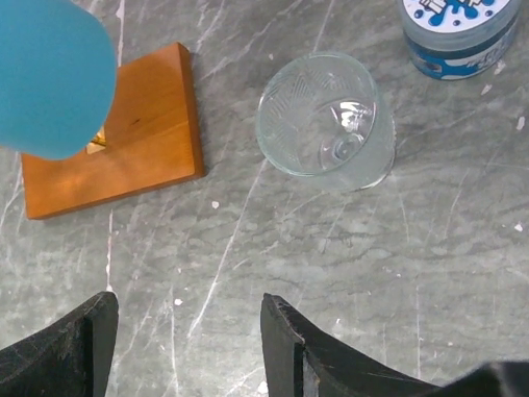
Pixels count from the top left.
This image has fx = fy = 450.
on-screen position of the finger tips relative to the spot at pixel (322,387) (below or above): above
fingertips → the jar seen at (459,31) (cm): 22.1
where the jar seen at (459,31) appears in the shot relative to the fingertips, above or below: above
